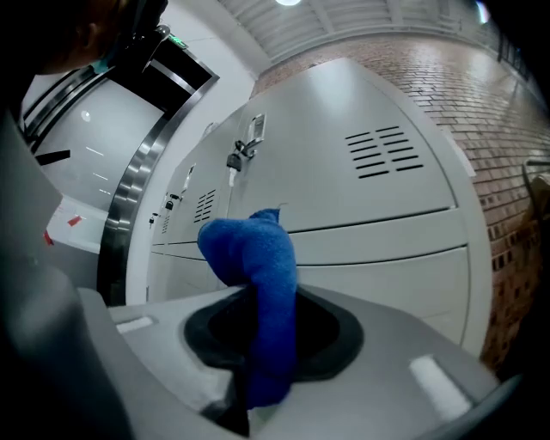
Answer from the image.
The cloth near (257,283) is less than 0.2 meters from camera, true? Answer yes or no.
Yes
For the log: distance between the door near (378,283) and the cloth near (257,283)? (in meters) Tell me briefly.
Straight line: 0.091 meters.
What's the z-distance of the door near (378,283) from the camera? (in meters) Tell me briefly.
The door near (378,283) sits about 0.076 meters away.
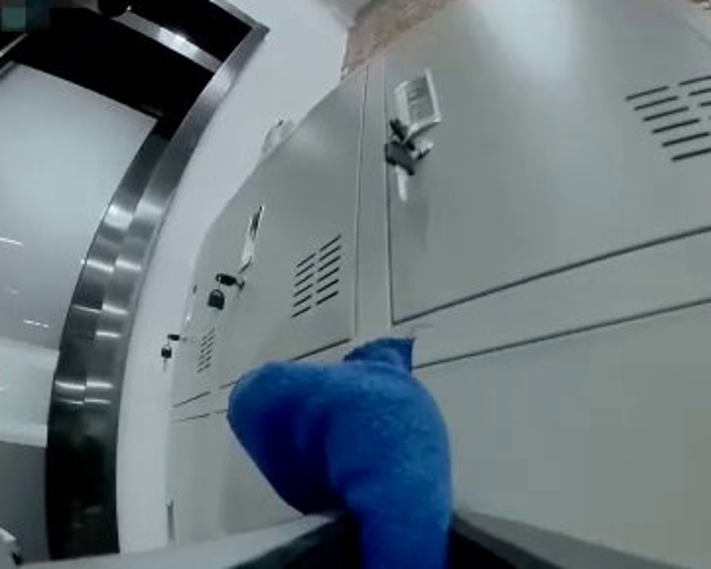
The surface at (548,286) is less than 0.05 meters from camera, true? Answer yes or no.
No
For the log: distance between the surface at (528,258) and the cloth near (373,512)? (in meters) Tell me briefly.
Straight line: 0.133 meters.
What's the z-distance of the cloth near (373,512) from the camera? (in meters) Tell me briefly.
The cloth near (373,512) sits about 0.070 meters away.
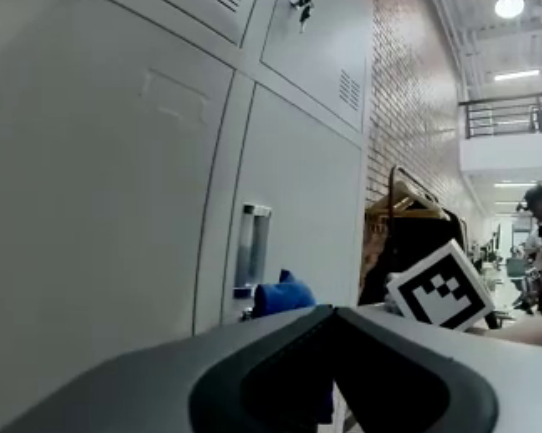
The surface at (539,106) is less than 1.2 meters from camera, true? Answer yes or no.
No
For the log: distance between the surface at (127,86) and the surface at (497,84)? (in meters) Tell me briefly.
Straight line: 6.153 meters.
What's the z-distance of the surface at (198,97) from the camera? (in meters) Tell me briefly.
The surface at (198,97) sits about 0.239 meters away.
